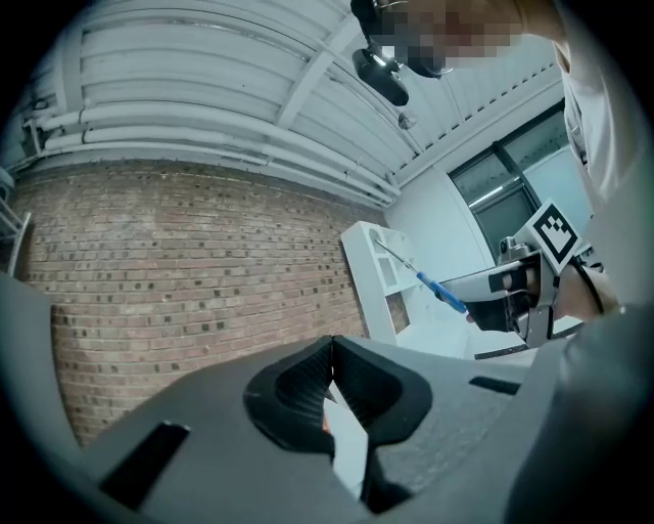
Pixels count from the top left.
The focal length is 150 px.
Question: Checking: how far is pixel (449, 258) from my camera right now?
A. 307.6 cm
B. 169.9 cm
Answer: B. 169.9 cm

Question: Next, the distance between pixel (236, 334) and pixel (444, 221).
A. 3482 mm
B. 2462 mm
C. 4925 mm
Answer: B. 2462 mm

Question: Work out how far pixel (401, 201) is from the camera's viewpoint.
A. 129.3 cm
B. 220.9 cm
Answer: B. 220.9 cm

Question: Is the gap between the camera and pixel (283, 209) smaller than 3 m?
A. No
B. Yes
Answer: B. Yes

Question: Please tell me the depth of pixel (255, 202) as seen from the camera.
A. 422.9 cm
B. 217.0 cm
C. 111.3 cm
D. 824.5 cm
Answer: C. 111.3 cm

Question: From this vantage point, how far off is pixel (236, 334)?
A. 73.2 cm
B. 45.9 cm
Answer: A. 73.2 cm

